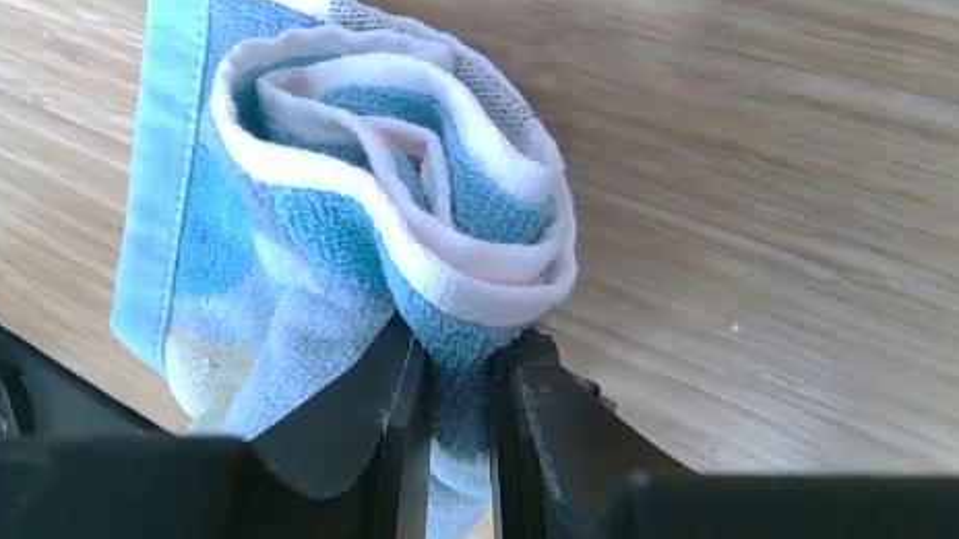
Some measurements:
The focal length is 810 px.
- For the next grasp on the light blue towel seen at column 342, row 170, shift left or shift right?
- Left
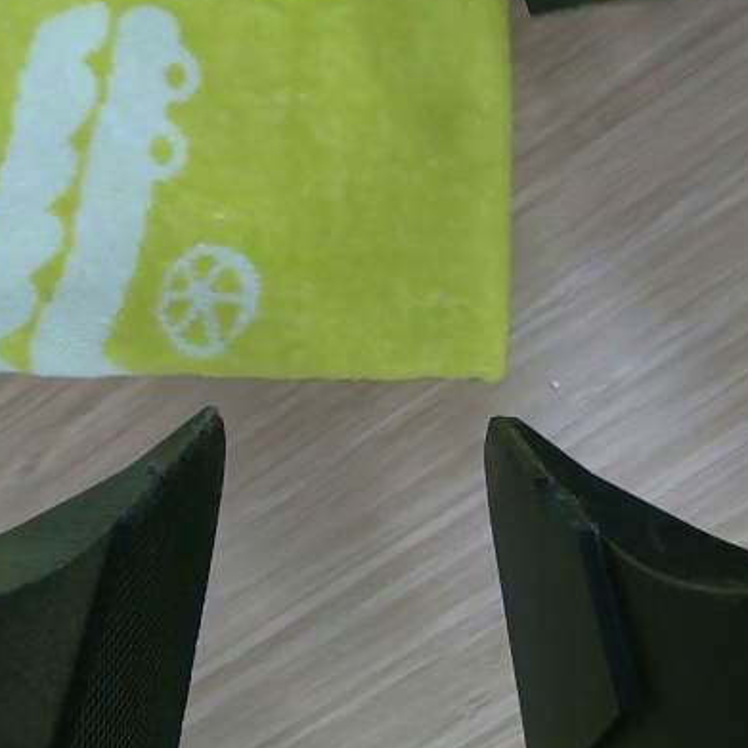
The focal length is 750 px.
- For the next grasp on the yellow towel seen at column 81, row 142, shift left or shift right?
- Left
